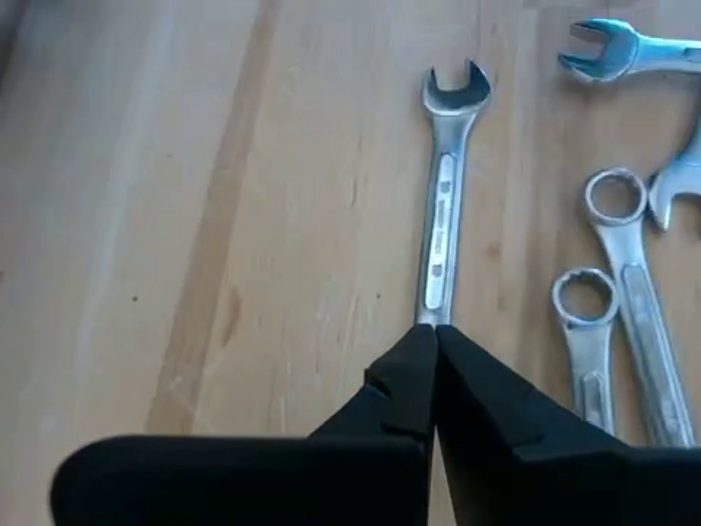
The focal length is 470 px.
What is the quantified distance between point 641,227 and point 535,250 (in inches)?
1.23

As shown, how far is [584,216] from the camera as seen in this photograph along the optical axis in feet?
0.46

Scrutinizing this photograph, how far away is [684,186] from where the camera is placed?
0.429 feet

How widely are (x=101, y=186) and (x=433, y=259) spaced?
0.420ft

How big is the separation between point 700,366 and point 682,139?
2.66 inches

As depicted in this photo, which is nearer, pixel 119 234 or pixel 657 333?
pixel 657 333

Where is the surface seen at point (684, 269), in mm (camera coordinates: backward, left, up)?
(-129, -95, -2)

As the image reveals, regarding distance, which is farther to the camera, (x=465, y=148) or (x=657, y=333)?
(x=465, y=148)

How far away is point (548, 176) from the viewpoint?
0.474 feet

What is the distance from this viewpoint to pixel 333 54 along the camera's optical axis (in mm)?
173

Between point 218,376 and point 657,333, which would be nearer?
point 657,333

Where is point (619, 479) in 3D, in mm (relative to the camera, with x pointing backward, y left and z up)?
(-33, -20, -16)

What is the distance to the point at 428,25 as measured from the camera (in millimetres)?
167

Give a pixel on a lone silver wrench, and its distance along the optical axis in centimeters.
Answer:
[441, 205], 14.7 centimeters

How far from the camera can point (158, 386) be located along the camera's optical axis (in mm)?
157

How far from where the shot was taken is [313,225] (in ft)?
0.52

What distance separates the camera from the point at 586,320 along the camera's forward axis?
5.08 inches
